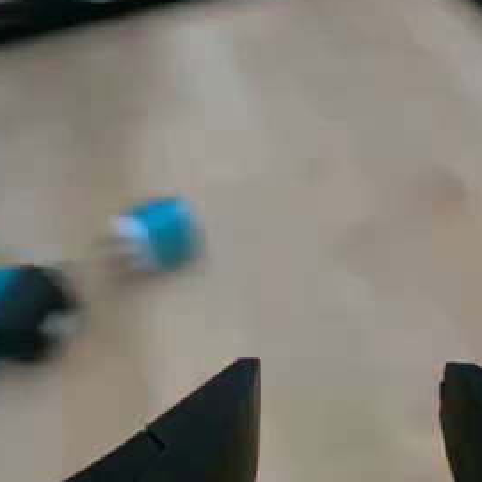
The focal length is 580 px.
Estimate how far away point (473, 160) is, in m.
0.346
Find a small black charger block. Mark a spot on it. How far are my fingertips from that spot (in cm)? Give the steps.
Where the fingertips would meet: at (348, 384), depth ≈ 10.9 cm
Small black charger block: at (27, 317), depth ≈ 26.7 cm
Ahead = object depth - fingertip depth = 26.7 - 10.9 = 15.8 cm
Right of the fingertips ≈ -13.3 cm
Down from the fingertips ≈ -0.4 cm
Total distance = sqrt(ahead^2 + right^2 + down^2) = sqrt(15.8^2 + (-13.3)^2 + (-0.4)^2) = 20.7 cm
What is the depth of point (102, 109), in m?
0.450
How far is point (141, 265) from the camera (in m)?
0.310
